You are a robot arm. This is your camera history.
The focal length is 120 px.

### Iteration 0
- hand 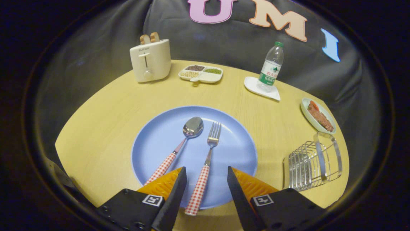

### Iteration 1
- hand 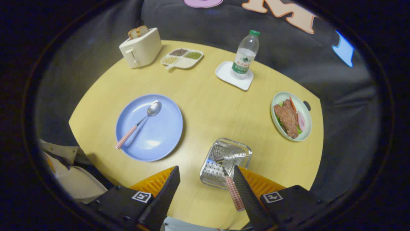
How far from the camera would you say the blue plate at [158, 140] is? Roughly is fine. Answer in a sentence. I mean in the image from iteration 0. The distance from the camera to the blue plate at [158, 140] is 20 cm.
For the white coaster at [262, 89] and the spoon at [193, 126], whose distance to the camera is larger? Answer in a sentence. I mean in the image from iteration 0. From the camera's viewpoint, the farther of the white coaster at [262, 89] and the spoon at [193, 126] is the white coaster.

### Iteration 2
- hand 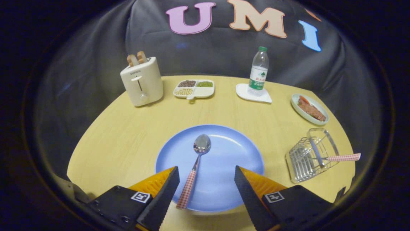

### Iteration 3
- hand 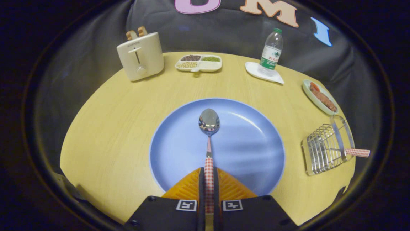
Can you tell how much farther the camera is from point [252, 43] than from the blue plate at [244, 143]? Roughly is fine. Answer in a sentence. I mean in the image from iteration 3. The camera's distance to point [252, 43] is greater than its distance to the blue plate at [244, 143] by 28 cm.
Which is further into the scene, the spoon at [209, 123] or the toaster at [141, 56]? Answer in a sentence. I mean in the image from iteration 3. Between the spoon at [209, 123] and the toaster at [141, 56], the more distant from the lens is the toaster.
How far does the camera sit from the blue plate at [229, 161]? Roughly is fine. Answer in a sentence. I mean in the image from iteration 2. The estimated depth of the blue plate at [229, 161] from the camera is 22 cm.
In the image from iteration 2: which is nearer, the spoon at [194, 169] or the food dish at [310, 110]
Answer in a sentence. Comparing the spoon at [194, 169] and the food dish at [310, 110], the smaller distance from the camera belongs to the spoon.
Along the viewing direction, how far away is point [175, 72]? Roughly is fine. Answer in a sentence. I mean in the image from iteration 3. Point [175, 72] has a depth from the camera of 35 cm.
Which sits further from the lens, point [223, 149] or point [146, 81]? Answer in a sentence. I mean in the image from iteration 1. Of point [146, 81] and point [223, 149], the one sitting further away is point [146, 81].
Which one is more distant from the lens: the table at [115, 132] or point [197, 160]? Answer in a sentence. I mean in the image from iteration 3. Of the two, the table at [115, 132] and point [197, 160], the farther is the table at [115, 132].
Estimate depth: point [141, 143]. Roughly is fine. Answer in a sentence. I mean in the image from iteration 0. Relative to the camera, point [141, 143] sits at a depth of 18 cm.
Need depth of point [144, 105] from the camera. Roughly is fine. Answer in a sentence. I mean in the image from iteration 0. The camera depth at point [144, 105] is 29 cm.
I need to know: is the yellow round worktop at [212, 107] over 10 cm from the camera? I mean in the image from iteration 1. Yep
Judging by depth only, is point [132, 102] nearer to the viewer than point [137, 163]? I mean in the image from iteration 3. Nope
